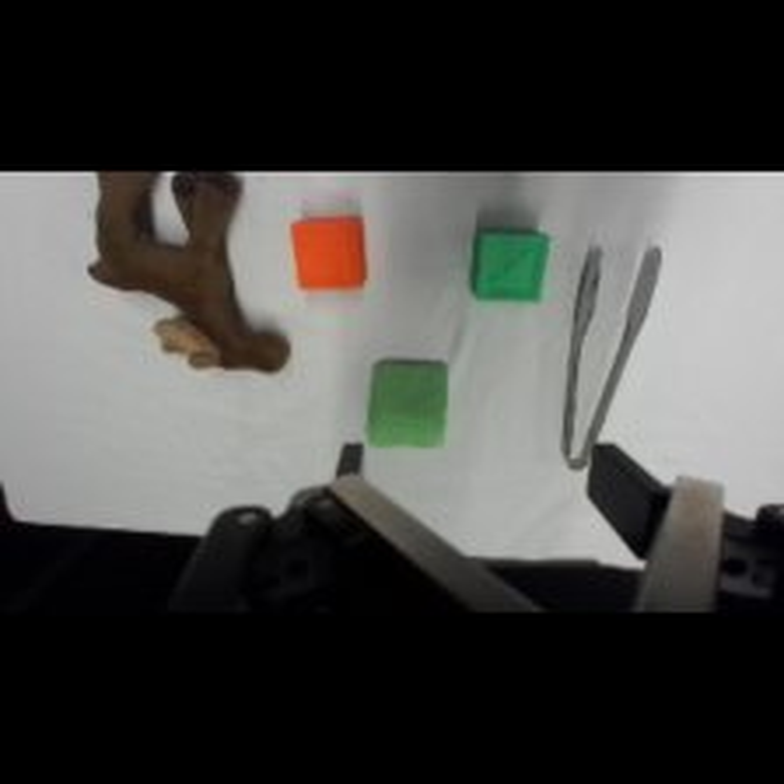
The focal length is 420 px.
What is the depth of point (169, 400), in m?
0.479
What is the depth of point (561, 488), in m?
0.494
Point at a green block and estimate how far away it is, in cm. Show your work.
Location: (509, 264)
Edge pixels: (474, 266), (544, 266)
Size in the image = 544 - 474 = 70 px
Actual size: about 5.8 cm
Depth = focal length * actual size / size in the image = 420 * 5.8 / 70 = 34.8 cm
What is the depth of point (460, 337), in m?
0.431
